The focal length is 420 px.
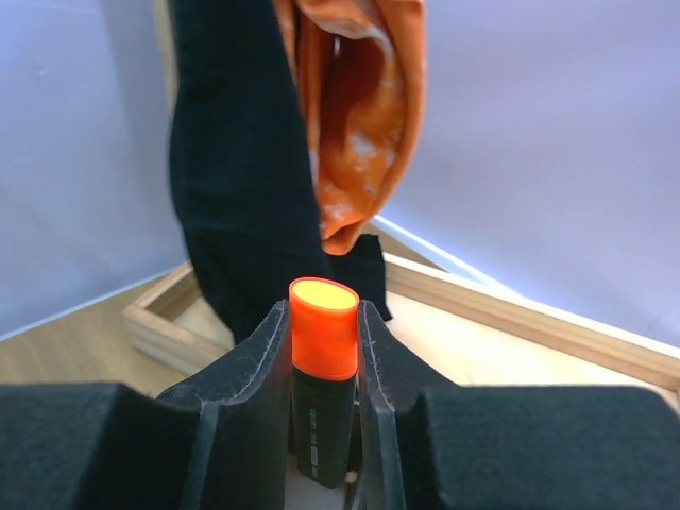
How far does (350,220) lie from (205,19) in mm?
228

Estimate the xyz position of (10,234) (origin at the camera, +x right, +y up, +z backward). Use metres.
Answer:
(-0.362, 0.025, -0.448)

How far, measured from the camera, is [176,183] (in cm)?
19.7

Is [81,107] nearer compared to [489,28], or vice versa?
[81,107]

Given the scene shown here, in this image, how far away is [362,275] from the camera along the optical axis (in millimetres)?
518

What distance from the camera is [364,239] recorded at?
529 millimetres

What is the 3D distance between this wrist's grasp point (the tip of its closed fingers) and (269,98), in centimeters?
9.7

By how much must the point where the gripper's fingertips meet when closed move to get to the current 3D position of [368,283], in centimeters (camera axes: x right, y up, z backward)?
(3.7, -1.2, -36.6)

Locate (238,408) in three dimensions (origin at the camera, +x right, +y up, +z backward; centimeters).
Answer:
(-1.7, -2.5, -6.7)

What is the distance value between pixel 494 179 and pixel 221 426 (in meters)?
0.549

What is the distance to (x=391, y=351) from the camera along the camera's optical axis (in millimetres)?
97

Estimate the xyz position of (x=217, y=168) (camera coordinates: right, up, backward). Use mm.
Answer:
(-57, 40, -188)

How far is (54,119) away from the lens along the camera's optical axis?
1.386ft

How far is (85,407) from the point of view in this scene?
0.113 ft

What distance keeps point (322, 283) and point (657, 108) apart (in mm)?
419

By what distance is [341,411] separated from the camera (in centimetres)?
15.2

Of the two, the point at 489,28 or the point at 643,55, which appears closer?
the point at 643,55

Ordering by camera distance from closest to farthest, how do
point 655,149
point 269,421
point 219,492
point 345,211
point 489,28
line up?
point 219,492 → point 269,421 → point 345,211 → point 655,149 → point 489,28

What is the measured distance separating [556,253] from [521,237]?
0.048m

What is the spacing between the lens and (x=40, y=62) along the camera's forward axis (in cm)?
39.2

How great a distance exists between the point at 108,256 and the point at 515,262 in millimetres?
542

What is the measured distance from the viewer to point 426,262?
2.050ft

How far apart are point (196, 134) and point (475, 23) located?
439 millimetres

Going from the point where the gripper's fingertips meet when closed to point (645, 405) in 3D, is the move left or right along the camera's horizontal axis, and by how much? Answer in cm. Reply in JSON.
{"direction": "right", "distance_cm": 3.0}

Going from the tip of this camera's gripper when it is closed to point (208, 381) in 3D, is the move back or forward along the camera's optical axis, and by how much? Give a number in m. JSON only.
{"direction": "back", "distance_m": 0.069}

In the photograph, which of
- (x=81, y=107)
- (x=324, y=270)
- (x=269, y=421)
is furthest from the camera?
(x=81, y=107)
